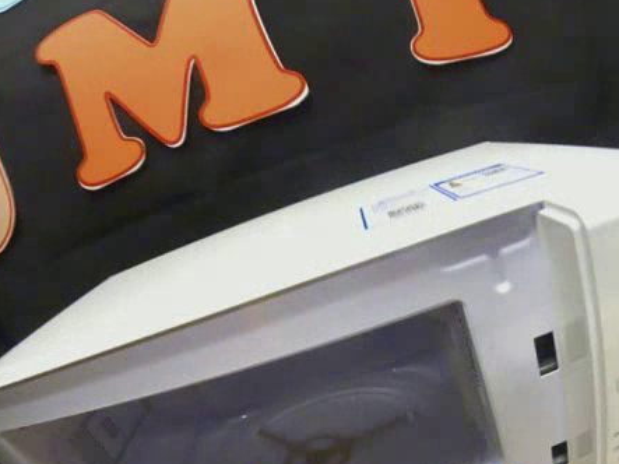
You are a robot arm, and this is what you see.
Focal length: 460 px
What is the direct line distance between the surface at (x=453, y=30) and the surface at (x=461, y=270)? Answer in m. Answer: 0.586 meters
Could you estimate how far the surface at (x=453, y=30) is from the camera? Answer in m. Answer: 0.580 meters
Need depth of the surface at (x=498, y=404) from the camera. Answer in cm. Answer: 15.9 centimeters
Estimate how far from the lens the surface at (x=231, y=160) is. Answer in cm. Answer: 62.2 centimeters
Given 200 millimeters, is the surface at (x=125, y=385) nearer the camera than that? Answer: yes
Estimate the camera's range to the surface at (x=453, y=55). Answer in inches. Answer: 23.2 inches
